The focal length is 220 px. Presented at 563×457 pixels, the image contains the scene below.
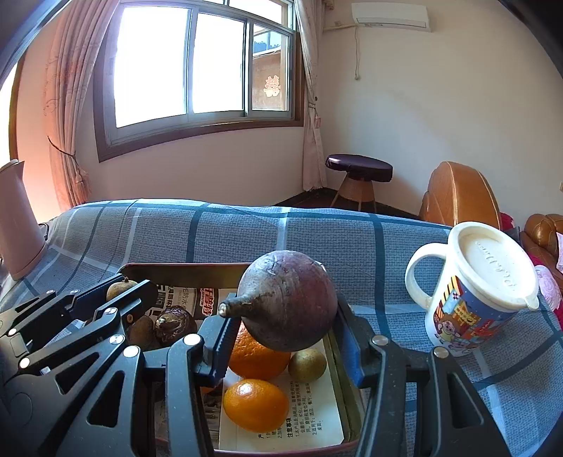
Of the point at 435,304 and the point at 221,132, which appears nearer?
the point at 435,304

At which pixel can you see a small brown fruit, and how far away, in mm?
(307, 366), 127 mm

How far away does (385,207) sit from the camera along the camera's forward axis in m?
2.120

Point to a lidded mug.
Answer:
[474,299]

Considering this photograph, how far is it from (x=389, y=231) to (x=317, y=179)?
2155 mm

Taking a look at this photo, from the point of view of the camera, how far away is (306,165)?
2169mm

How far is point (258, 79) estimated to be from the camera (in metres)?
1.461

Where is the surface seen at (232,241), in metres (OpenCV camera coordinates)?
(-0.055, 0.000, 0.229)

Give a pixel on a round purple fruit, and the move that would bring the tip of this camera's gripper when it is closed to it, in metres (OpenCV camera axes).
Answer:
[287,302], offset (0.000, -0.012, -0.045)

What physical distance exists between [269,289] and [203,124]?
57.98 inches

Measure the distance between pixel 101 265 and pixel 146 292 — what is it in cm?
20.1

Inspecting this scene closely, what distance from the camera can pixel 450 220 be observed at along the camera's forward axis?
757 millimetres

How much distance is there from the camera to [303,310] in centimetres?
8.5

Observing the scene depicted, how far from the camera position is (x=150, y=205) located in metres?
0.262

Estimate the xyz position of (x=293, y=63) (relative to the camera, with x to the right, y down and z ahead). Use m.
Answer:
(0.095, -1.730, 1.565)

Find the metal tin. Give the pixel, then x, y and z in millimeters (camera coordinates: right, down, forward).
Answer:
(182,270), at (-94, 26, 184)

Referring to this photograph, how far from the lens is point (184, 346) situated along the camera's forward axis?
6.8cm

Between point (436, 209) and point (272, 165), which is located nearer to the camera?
point (436, 209)

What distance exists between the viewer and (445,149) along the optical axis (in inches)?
59.12

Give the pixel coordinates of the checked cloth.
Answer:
(351,239)

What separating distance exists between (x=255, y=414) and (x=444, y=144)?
2.330 m

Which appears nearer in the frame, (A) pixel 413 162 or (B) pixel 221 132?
(B) pixel 221 132
